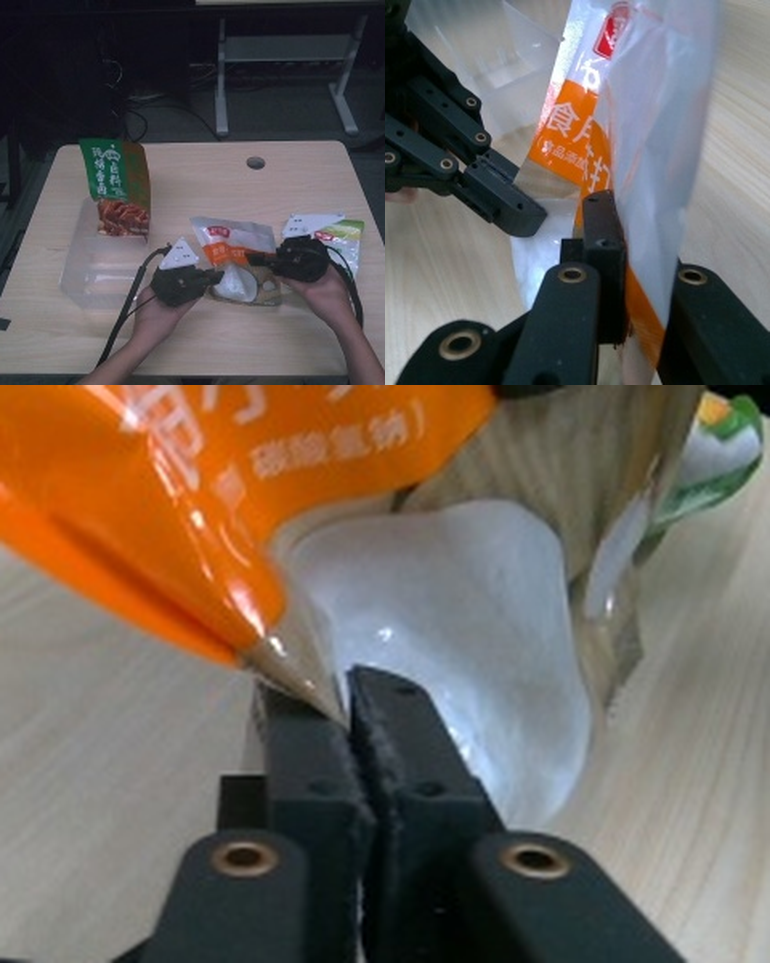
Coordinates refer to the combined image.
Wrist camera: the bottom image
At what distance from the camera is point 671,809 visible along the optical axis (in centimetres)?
21.0

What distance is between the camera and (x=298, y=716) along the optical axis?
0.321 ft

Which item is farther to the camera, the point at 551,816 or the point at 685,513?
the point at 685,513

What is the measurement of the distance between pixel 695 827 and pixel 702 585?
104 millimetres

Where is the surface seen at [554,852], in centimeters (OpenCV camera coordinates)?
(1.5, 1.7, 7.5)

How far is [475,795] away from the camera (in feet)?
0.270

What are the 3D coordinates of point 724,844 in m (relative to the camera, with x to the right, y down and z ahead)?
(0.083, 0.043, 0.208)

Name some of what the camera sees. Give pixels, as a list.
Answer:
- pouch (266, 451)

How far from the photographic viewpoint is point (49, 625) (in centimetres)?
19.2

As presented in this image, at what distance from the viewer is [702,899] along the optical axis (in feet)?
0.638

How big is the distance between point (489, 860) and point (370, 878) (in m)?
0.016

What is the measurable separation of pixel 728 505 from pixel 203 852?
303 millimetres

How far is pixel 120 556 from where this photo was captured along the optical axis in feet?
0.236

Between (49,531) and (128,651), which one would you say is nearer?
(49,531)

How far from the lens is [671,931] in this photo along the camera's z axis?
0.610ft

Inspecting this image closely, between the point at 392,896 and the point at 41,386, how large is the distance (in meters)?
0.058

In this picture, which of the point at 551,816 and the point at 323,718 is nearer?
the point at 323,718

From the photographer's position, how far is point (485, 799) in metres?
0.082
